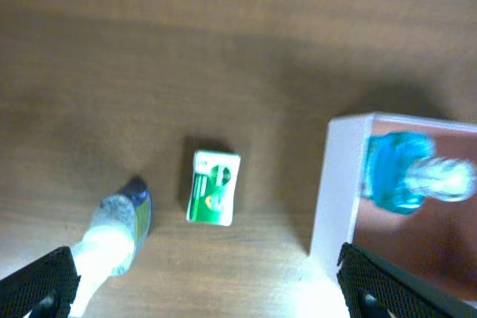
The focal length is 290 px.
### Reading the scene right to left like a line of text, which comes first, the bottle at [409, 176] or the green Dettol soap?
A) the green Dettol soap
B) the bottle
B) the bottle

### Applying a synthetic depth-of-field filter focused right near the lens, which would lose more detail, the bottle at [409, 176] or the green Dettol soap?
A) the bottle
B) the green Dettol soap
B) the green Dettol soap

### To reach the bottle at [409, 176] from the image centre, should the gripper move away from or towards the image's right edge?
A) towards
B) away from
A) towards

